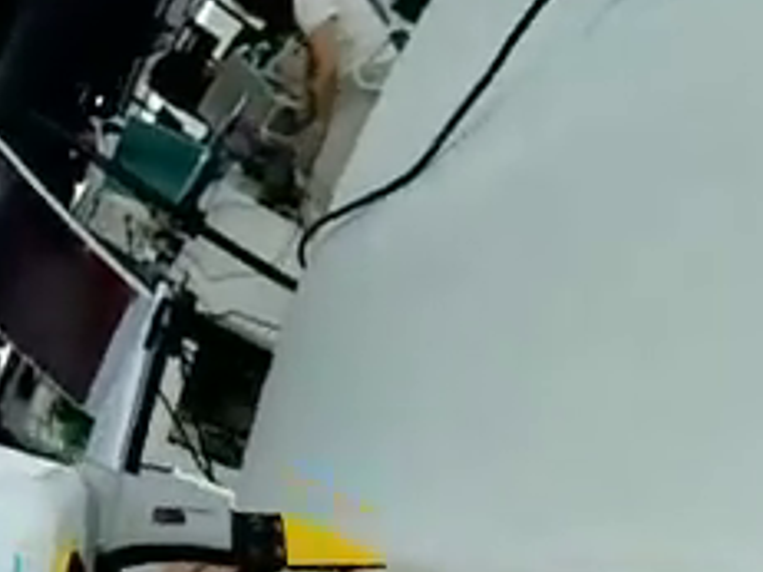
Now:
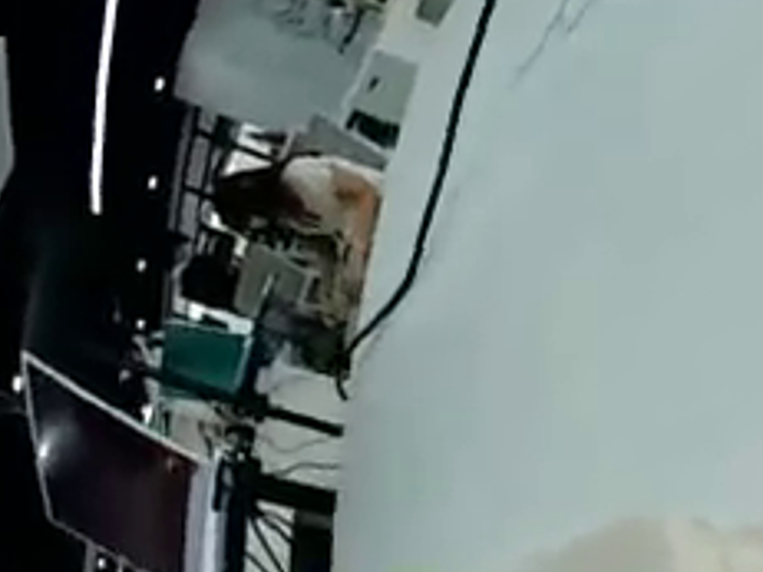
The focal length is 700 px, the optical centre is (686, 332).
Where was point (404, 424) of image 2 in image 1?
[363, 322]
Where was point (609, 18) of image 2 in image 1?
[723, 1]
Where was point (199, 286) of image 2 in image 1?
[169, 80]
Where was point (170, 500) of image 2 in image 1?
[90, 306]
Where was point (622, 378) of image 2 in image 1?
[665, 407]
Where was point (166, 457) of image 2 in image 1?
[107, 275]
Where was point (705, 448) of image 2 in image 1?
[748, 519]
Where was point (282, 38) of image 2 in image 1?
out of view
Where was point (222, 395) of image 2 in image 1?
[163, 201]
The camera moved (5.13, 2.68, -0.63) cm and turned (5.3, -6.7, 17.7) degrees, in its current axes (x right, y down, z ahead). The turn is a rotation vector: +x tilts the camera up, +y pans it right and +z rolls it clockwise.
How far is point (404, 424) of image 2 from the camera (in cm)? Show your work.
Same point in image 1: (363, 322)
Lens distortion: too large to triangulate
Estimated depth ≈ 44.5 cm
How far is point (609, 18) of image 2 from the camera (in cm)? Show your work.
Same point in image 1: (723, 1)
Lens distortion: too large to triangulate
Estimated depth ≈ 34.6 cm
